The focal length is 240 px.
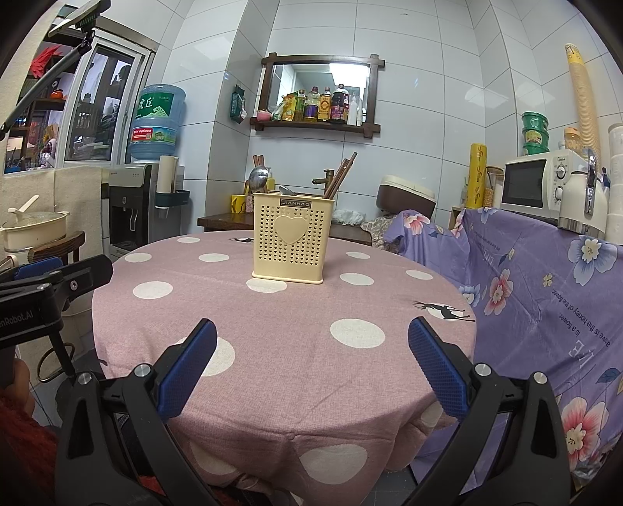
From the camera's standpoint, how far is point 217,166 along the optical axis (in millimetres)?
1112

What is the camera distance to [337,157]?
1303 millimetres

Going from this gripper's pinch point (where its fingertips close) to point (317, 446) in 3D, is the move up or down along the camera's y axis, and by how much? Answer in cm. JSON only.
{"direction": "down", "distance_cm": 11.9}

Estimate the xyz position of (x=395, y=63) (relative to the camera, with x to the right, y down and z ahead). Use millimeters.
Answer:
(516, -1169, 1083)

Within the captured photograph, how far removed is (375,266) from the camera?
0.587 metres

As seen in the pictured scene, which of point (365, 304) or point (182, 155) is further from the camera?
point (182, 155)

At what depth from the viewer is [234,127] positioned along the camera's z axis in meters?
1.170

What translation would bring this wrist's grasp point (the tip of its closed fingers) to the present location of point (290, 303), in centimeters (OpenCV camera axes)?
(-3.4, 4.2, 22.5)

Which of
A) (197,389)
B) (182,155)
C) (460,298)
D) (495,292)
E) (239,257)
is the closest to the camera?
(197,389)

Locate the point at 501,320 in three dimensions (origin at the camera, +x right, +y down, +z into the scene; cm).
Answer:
(56.3, 20.8, 52.8)

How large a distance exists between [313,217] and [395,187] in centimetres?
80.5

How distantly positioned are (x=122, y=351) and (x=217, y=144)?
1132 mm

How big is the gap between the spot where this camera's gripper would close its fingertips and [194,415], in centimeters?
13.4

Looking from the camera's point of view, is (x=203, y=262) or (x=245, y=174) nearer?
(x=203, y=262)

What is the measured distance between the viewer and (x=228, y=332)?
261 millimetres

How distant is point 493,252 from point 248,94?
1515 millimetres

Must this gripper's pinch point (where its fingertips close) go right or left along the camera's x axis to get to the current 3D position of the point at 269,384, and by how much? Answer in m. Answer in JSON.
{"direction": "left", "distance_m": 0.040}

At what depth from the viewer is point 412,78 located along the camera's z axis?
109.1 cm

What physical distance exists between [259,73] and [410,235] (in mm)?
1385

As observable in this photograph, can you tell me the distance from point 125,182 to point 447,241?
4.684ft

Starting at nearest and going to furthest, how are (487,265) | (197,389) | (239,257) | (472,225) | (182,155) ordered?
(197,389) < (239,257) < (487,265) < (472,225) < (182,155)

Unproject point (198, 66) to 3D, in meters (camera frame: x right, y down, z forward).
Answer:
(-0.631, -1.024, 0.917)

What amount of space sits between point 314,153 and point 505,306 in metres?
1.221

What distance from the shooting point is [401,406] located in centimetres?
17.1

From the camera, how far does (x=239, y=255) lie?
0.556m

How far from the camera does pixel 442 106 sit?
1.100 metres

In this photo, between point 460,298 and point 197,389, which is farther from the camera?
point 460,298
